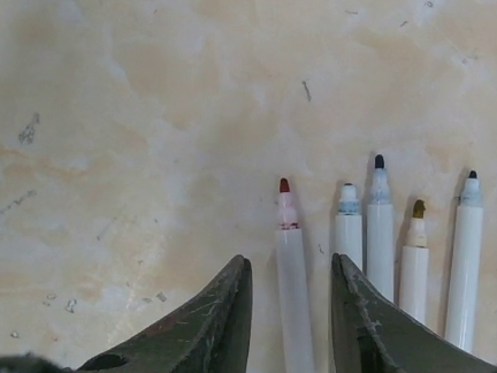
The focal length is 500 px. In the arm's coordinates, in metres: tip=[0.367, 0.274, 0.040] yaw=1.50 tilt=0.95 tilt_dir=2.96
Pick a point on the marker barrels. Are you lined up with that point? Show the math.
Marker barrels: at (467, 275)
Where the gripper would land if it went straight down: (283, 262)
Gap right in the picture ≈ 0.064 m
Gap up in the picture ≈ -0.004 m
Picture right, in the arm's axes = (cos(yaw), sin(yaw)) = (cos(1.50), sin(1.50)) = (0.071, 0.997)
Picture up, in the arm's axes = (-sin(yaw), cos(yaw)) = (-0.997, 0.071)
Move = gap right × picture right + gap up × picture up = 0.064 × (0.071, 0.997) + (-0.004) × (-0.997, 0.071) = (0.009, 0.064) m
Goal = tip + move = (0.367, 0.274) + (0.009, 0.064) = (0.376, 0.338) m
Distance to move = √(0.009² + 0.064²) = 0.065 m
Lined up (within 0.02 m)? 0.065 ≥ 0.02, so no
